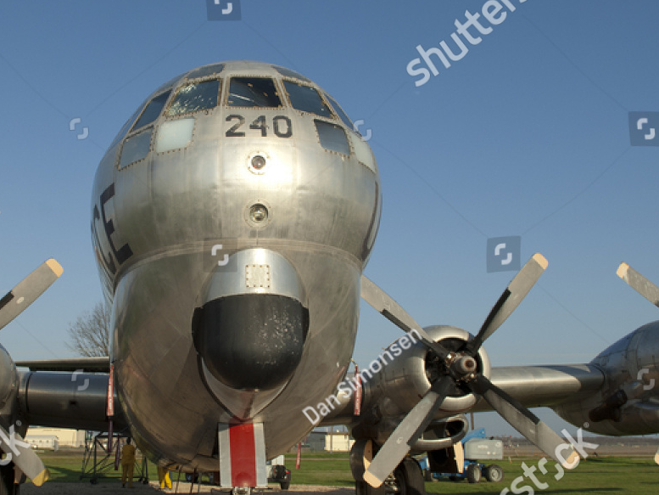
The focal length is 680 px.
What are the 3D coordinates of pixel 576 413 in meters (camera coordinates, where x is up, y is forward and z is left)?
(-3.77, 16.34, -5.47)

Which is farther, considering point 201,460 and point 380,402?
point 380,402

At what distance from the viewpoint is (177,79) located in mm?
6822

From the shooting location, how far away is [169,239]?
584cm

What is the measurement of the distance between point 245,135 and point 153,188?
0.94 metres

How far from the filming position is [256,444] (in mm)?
6549

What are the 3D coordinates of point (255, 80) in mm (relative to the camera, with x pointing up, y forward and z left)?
(1599, 6601, 726)

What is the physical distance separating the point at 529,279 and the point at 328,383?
15.9 feet

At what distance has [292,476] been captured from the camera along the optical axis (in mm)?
36046

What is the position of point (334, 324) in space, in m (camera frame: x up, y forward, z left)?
(-0.73, 6.45, -0.03)

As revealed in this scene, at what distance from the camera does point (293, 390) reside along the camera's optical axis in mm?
6404

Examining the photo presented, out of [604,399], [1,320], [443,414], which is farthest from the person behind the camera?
[604,399]

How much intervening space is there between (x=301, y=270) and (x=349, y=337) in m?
1.20

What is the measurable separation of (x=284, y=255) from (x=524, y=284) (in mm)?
5802

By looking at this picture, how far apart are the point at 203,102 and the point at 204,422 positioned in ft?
10.1

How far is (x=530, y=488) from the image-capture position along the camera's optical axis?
26529mm

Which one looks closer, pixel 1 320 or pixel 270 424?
pixel 270 424

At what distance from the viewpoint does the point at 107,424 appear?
1323cm

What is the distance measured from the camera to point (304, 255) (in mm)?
5964

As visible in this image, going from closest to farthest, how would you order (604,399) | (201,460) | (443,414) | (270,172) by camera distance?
(270,172) → (201,460) → (443,414) → (604,399)

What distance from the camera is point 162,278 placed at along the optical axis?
19.4 feet

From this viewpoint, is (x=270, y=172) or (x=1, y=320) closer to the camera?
(x=270, y=172)

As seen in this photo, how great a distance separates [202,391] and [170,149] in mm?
2235
